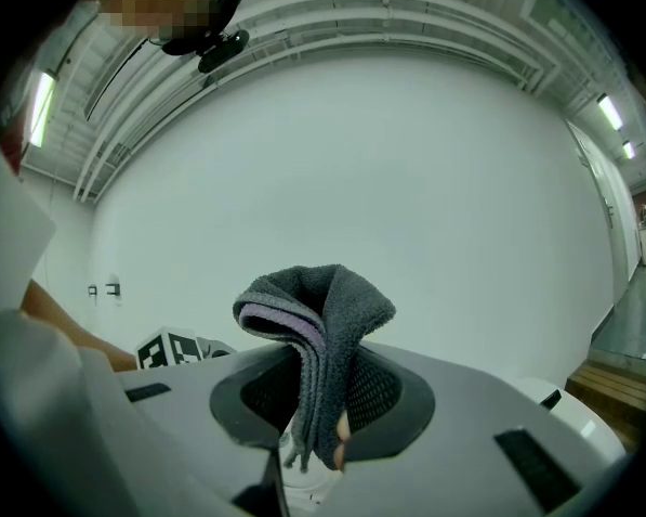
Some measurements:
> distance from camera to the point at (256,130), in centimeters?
The depth is 68cm.
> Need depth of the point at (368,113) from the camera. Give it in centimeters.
58cm, roughly.
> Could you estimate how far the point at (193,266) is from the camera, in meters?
Estimated at 0.63m.
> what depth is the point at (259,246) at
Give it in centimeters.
59cm, roughly.
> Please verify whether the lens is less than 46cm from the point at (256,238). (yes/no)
No
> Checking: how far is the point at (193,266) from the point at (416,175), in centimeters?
I get 100cm.
